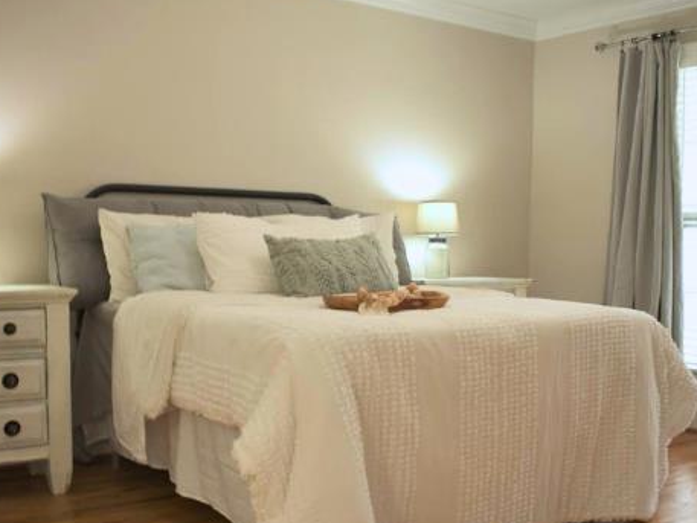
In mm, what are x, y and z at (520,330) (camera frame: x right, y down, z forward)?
(538, 215, 2674)

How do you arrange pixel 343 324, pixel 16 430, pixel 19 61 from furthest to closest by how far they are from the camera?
pixel 19 61, pixel 16 430, pixel 343 324

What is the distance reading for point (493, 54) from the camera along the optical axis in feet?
17.9

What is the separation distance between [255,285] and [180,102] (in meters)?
1.16

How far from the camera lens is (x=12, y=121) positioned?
3.72 meters

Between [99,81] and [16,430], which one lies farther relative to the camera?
[99,81]

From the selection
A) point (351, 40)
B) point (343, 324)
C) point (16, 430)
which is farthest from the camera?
point (351, 40)

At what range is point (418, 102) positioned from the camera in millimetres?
5111

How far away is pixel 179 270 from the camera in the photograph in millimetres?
3554

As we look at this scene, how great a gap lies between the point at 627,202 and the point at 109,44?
285 centimetres

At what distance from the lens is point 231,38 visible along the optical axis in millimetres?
4331

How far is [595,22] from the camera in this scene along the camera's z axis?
5.20 meters

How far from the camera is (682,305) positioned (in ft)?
15.1

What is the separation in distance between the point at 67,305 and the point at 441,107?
2.78m

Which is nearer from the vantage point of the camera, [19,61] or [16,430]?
[16,430]

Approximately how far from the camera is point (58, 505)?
3091mm

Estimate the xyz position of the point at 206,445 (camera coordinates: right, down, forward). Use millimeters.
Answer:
(-474, 616, 2834)

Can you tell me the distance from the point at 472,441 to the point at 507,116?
3406 mm

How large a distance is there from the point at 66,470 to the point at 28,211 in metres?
1.19

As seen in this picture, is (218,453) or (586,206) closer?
(218,453)

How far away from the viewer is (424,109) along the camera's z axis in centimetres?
514

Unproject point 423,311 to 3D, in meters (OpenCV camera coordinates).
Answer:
(0.24, 0.16, 2.79)

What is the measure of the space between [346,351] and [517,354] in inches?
24.5
